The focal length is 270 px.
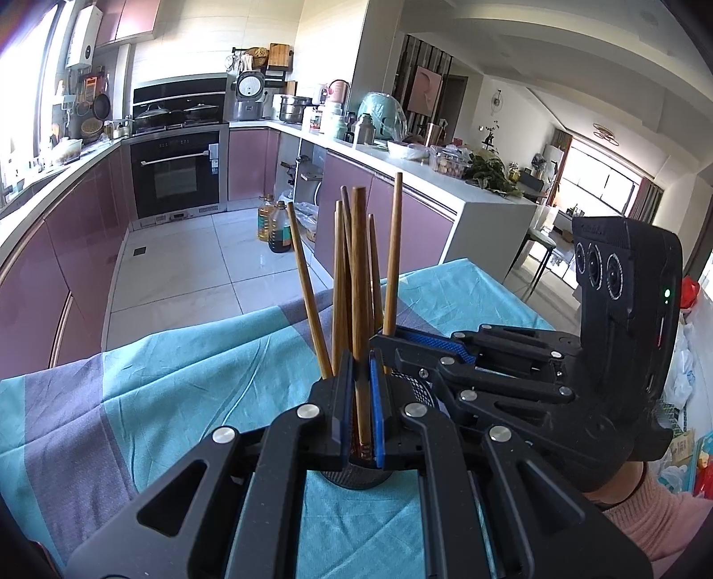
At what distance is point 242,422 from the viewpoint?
25.4 centimetres

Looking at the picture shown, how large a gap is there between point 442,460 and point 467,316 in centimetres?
44.6

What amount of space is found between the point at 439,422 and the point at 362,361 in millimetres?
53

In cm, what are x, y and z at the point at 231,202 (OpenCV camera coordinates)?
(-111.3, -75.0, 214.4)

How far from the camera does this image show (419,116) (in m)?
3.197

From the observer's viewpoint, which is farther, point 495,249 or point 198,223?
point 198,223

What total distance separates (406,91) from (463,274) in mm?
3445

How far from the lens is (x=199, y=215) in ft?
6.626

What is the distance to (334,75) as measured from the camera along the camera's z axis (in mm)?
1511

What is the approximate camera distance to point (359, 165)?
108.2 centimetres

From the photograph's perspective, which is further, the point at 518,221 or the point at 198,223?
the point at 198,223

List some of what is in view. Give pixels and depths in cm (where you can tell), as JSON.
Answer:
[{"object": "oven", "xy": [176, 172], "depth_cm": 168.4}, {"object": "cup", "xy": [357, 479]}]

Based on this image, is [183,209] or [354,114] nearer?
[354,114]

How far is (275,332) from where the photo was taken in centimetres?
35.6

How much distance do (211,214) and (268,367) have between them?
223.0cm

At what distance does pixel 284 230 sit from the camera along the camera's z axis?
1.777m

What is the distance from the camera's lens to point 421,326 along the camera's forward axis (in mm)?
428

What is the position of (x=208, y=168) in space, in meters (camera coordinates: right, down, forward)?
(-1.217, -0.972, 1.832)
